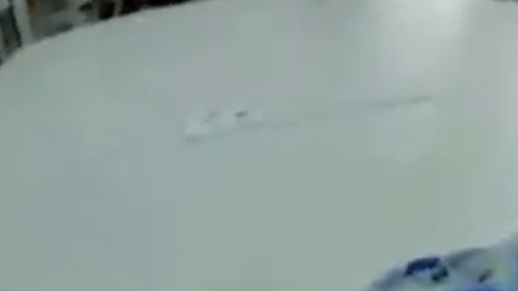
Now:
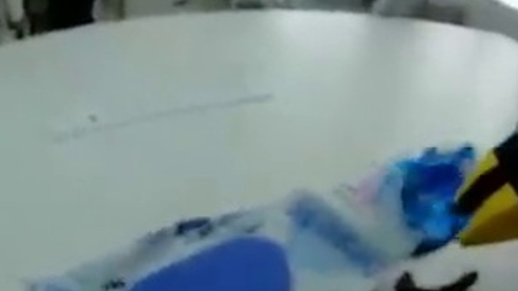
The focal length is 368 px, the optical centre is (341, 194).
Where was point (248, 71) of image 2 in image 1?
[407, 65]
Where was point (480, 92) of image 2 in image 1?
out of view
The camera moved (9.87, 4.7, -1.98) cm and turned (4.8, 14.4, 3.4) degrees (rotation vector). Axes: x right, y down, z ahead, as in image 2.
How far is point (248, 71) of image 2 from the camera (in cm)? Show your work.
Match in image 1: (407, 65)
Lens distortion: too large to triangulate
Depth: about 52.4 cm
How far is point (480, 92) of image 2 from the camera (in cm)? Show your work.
Match in image 1: out of view, so can't triangulate
Depth: about 67.7 cm
